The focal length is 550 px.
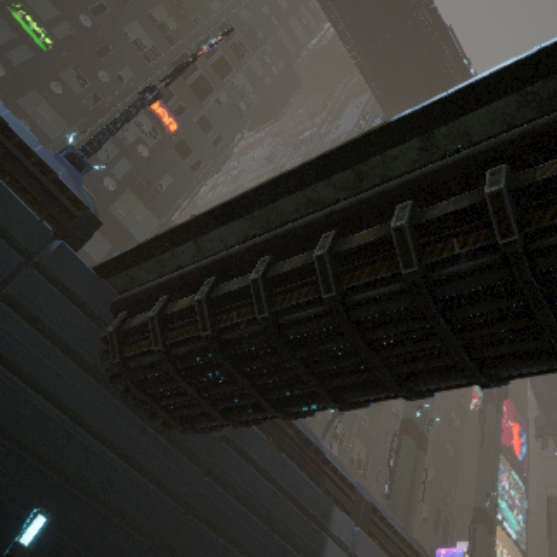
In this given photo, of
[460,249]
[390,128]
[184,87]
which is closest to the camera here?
[460,249]

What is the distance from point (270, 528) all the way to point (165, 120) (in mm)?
21797

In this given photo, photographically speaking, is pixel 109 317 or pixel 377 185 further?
pixel 109 317

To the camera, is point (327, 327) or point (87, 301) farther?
point (87, 301)

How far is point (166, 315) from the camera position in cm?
1056

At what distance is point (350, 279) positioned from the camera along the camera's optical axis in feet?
25.9

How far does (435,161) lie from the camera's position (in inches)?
318

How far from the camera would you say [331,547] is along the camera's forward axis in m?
15.6

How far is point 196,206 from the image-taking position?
175 ft

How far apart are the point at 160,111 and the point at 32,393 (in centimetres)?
2160

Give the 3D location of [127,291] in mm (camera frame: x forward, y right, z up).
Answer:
(12595, -3306, -286)

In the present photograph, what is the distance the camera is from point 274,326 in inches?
349

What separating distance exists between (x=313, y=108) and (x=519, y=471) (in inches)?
1704

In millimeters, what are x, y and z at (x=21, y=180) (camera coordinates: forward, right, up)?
(12146, -5364, 2066)

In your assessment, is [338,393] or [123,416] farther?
[123,416]

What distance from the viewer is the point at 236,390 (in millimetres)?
10514

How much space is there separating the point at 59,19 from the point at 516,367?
26306 mm

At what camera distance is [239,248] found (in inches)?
394

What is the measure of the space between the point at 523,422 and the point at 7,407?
59952mm

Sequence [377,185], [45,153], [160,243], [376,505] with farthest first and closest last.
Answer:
[376,505]
[45,153]
[160,243]
[377,185]

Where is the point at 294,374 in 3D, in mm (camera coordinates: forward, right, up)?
(9419, 314, -1631)

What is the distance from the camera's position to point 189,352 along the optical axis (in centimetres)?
1033

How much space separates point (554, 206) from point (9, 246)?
9.89 m
